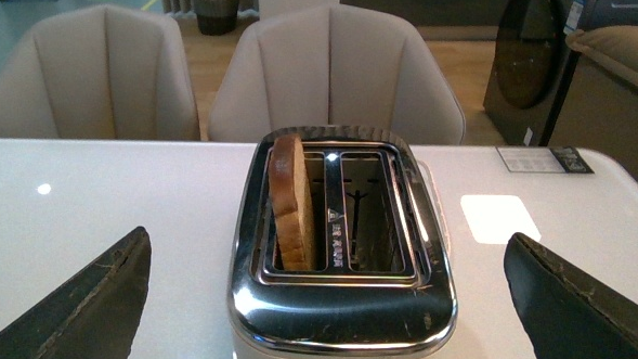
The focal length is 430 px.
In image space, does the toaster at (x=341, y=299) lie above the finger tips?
No
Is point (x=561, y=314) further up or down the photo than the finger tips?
Down
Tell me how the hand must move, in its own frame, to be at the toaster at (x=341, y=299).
Right by 2.3 centimeters, down by 14.8 centimeters and forward by 11.1 centimeters
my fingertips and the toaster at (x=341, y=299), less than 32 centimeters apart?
Yes
